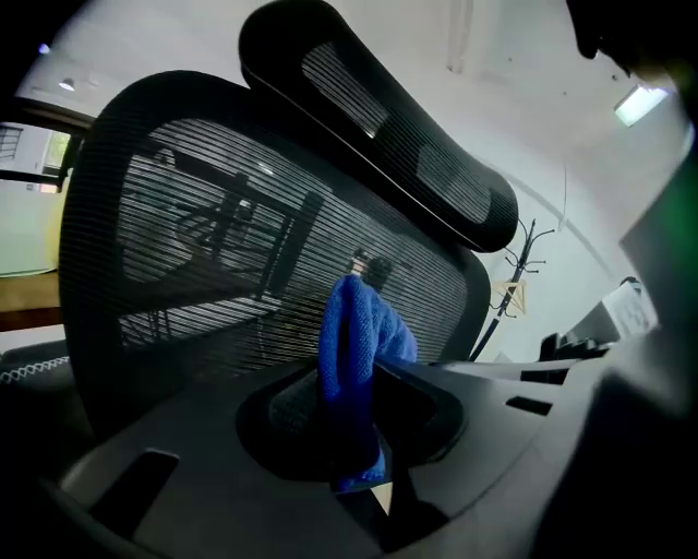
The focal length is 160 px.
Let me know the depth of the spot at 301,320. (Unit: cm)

12.8cm

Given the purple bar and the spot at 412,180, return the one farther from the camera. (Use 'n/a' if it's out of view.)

n/a

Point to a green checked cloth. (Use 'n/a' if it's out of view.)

n/a

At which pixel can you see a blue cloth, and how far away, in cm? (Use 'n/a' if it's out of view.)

354,351, 8.0cm

